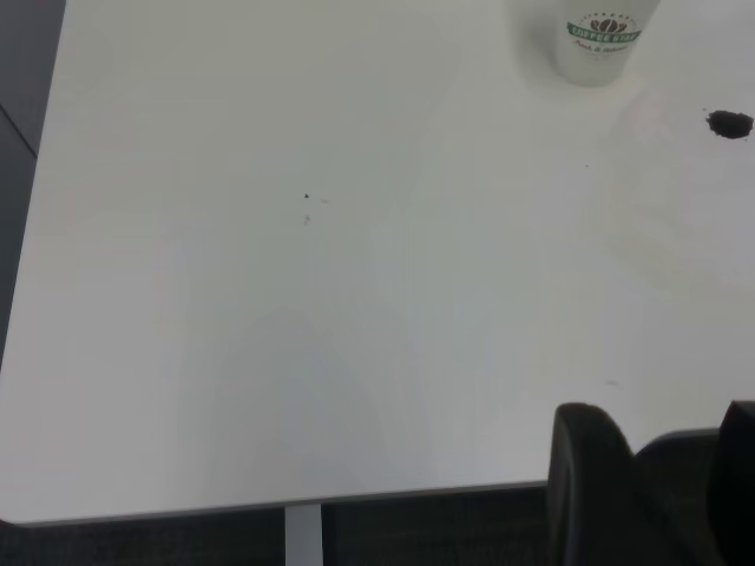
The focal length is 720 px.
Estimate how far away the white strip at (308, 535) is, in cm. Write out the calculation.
Physical size: about 5.8 cm
Endpoints: (286, 535), (321, 535)
Size in the image = 321 - 286 = 35 px
Depth = focal length * physical size / size in the image = 720 * 5.8 / 35 = 119.3 cm
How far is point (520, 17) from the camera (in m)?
0.65
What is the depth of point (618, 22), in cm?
54.1
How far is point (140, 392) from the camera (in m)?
0.49
